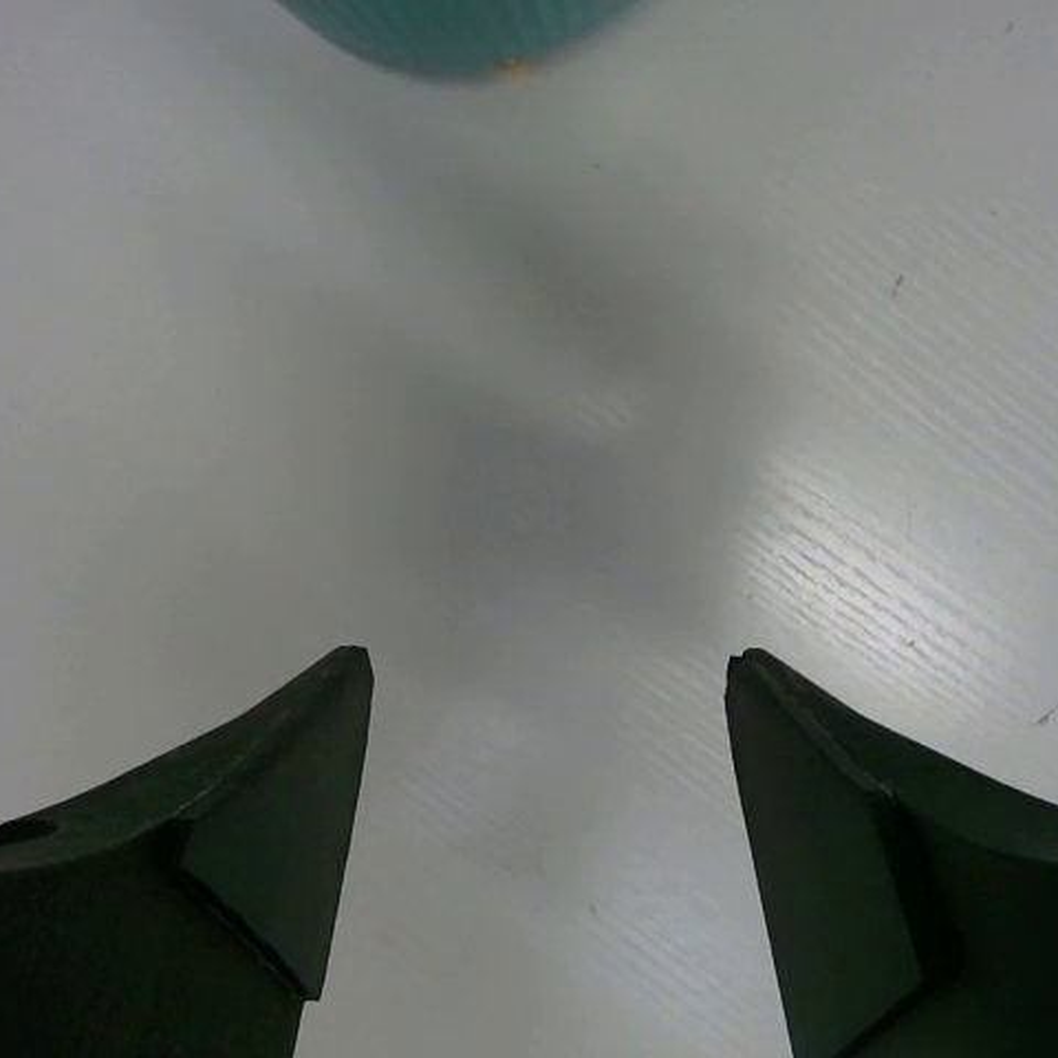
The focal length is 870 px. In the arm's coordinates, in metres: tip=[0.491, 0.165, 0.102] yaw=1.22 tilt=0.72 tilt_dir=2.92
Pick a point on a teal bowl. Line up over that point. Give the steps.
Teal bowl: at (446, 38)
Spot straight below the gripper: (593, 560)
Gap right in the image: about -0.032 m
Gap up in the image: about 0.131 m
Image right, in the arm's axes = (cos(yaw), sin(yaw)) = (cos(1.22), sin(1.22)) = (0.344, 0.939)
Image up, in the arm's axes = (-sin(yaw), cos(yaw)) = (-0.939, 0.344)
Move = gap right * image right + gap up * image up = -0.032 * (0.344, 0.939) + 0.131 * (-0.939, 0.344) = (-0.134, 0.015) m
New position = tip + move = (0.491, 0.165) + (-0.134, 0.015) = (0.357, 0.180) m
Distance to move = sqrt((-0.134)^2 + 0.015^2) = 0.135 m
Lined up before the move (within 0.02 m)? 0.135 >= 0.02, so no
